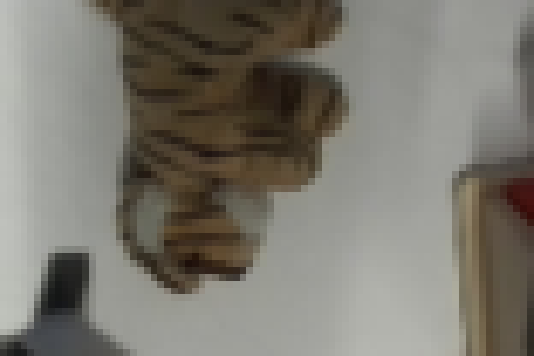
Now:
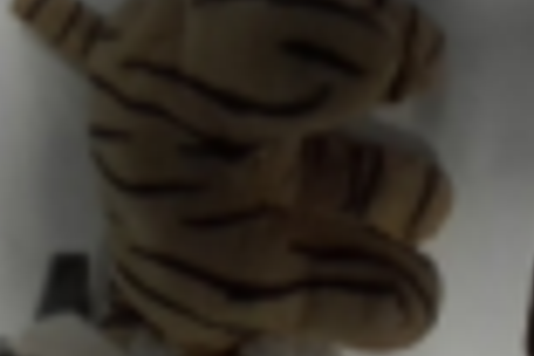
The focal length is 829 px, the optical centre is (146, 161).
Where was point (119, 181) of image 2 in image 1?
[140, 90]
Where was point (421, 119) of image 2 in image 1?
[330, 60]
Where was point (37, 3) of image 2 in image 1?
out of view
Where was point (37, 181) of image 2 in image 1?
[87, 93]
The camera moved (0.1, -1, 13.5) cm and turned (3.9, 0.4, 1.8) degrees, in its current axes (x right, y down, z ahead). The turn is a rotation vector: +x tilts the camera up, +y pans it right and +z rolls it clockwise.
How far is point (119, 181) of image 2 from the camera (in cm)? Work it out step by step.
Match in image 1: (140, 90)
Lens distortion: small
With the camera's turn undone = (140, 90) rotated by (-3.9, -0.4, -1.8) degrees = (133, 147)
Disparity in y = 147 − 181 = -34 px
Pixels from centre = 147 − 161 = -14 px
Depth = (focal length × move down − pixels from centre × move ahead) / disparity = (829 × (-1) − (-14) × 13.5) / (-34) = (-829 − (-189)) / (-34) = -640 / (-34) = 18.8 cm
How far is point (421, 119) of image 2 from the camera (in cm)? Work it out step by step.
Match in image 1: (330, 60)
Lens distortion: small
With the camera's turn undone = (330, 60) rotated by (-3.9, -0.4, -1.8) degrees = (320, 111)
Disparity in x = 320 − 421 = -101 px
Pixels from centre = 320 − 146 = 174 px
Depth = (focal length × move right − pixels from centre × move ahead) / disparity = (829 × 0.1 − 174 × 13.5) / (-101) = (82.9 − 2349) / (-101) = -2266.1 / (-101) = 22.4 cm
